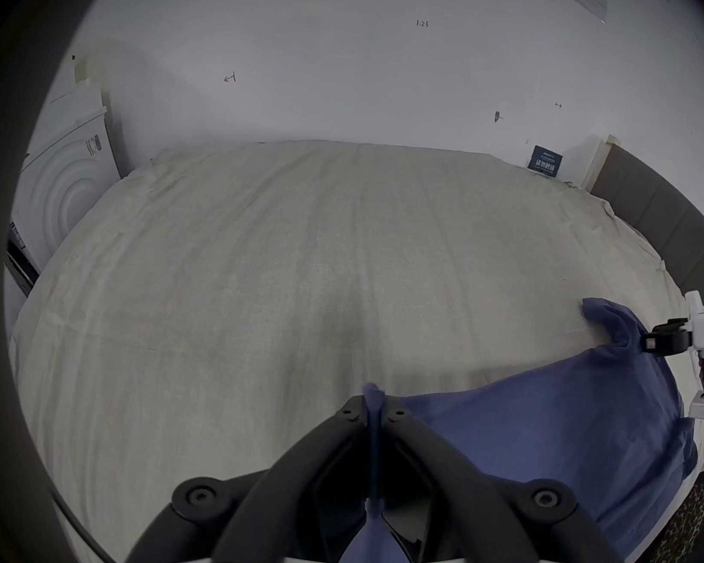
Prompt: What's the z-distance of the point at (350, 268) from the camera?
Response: 30.2 cm.

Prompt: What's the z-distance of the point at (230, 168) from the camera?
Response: 55.2 cm.

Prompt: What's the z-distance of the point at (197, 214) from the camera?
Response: 39.3 cm.

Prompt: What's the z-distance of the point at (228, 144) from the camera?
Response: 73.8 cm.

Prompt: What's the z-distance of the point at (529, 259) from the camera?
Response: 34.1 cm.

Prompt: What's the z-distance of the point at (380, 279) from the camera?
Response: 29.3 cm.

